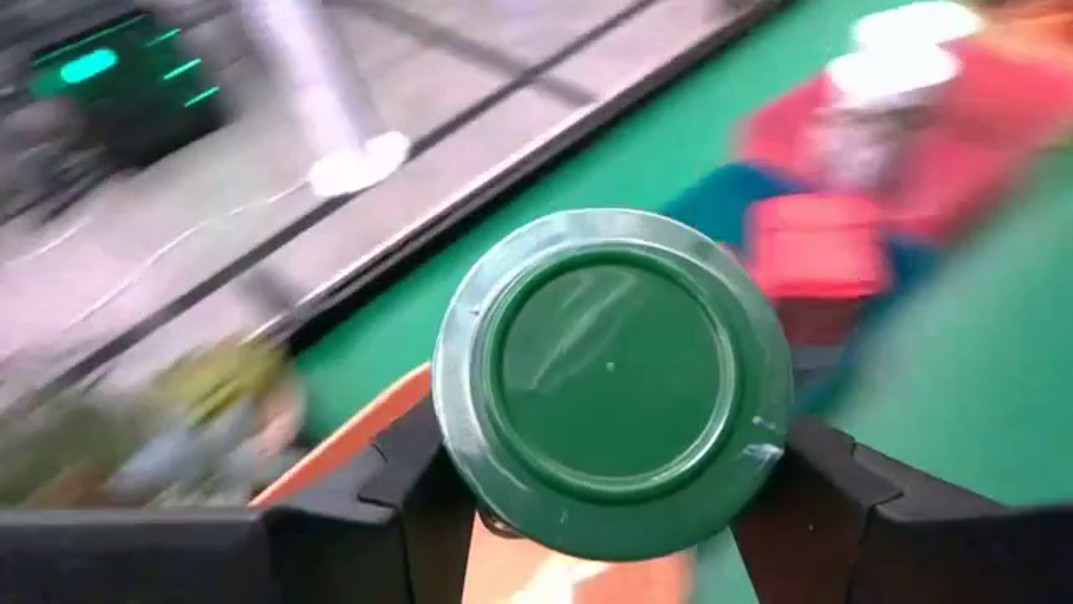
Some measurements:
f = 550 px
What would you say the width of the green-lidded jar is (inches)? Roughly is fine. Write numbers in words.
two inches

distance camera the green-lidded jar
[inches] Roughly is fine. Write numbers in words.
three inches

